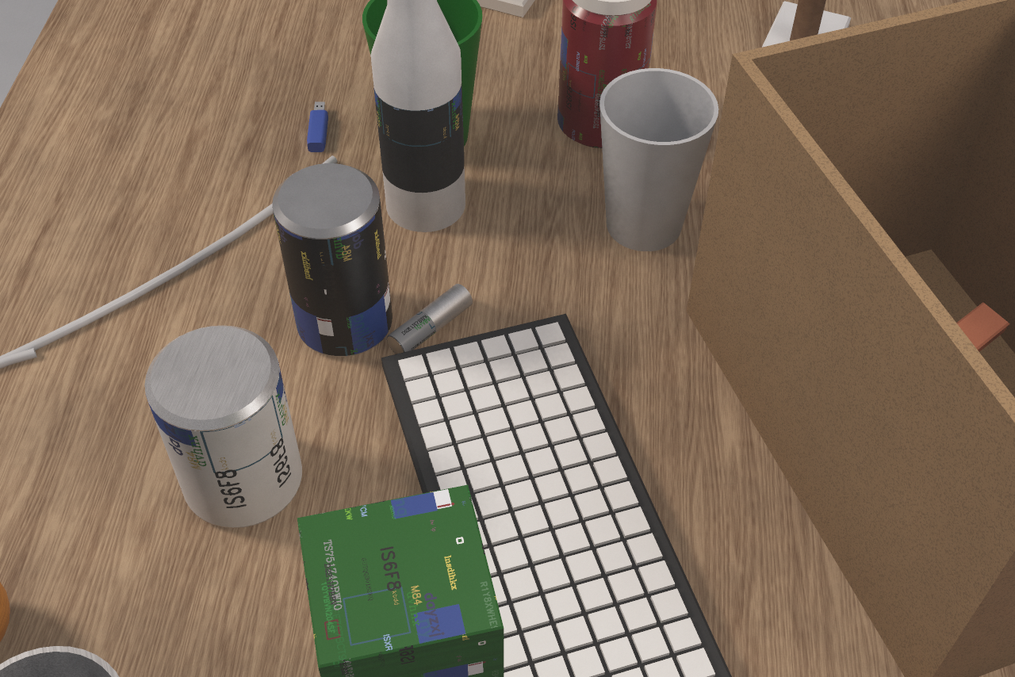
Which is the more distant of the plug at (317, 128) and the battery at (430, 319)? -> the plug
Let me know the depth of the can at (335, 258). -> ~74.0 cm
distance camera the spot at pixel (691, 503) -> ~74.6 cm
